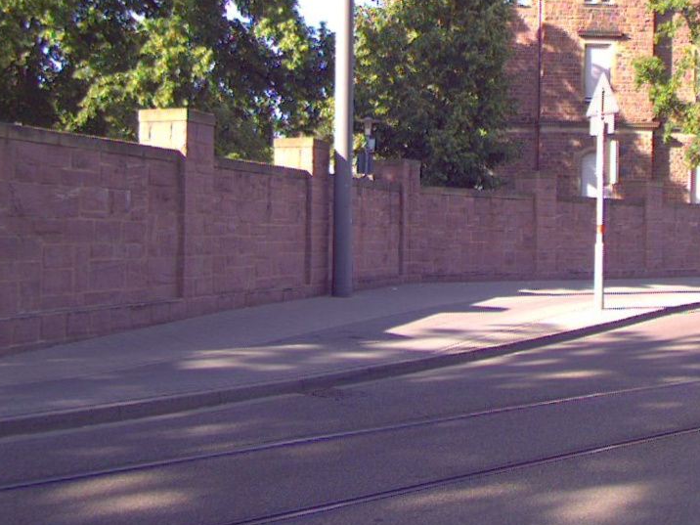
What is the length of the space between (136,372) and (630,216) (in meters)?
21.1

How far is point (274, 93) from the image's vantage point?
38.2 m

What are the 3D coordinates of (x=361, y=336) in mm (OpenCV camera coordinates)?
(135, 840, 11415)

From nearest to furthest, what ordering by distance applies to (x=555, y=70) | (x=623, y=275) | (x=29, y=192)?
(x=29, y=192) → (x=623, y=275) → (x=555, y=70)

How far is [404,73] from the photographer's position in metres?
26.7

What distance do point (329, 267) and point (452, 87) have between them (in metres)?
10.4

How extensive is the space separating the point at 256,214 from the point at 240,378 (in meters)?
6.70

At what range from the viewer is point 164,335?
10989 millimetres

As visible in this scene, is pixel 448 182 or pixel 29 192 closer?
pixel 29 192

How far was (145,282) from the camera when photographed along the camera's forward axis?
1231 cm

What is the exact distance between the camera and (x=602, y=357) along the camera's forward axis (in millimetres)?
11014

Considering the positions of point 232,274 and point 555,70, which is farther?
point 555,70

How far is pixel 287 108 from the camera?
33.9m

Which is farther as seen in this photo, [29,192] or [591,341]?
[591,341]

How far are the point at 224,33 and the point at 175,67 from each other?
269 cm

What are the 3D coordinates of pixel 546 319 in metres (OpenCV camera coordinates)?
(2.89, 0.79, 14.13)

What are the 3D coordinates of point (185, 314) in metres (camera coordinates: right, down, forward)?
(-2.16, 0.65, 12.70)

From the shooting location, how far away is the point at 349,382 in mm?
9402

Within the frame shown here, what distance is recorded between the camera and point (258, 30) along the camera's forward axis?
3632 centimetres

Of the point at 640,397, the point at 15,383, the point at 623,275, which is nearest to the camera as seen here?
the point at 15,383

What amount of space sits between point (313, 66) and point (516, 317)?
22.1 meters

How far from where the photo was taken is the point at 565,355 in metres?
11.2

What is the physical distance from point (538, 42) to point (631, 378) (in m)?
35.4
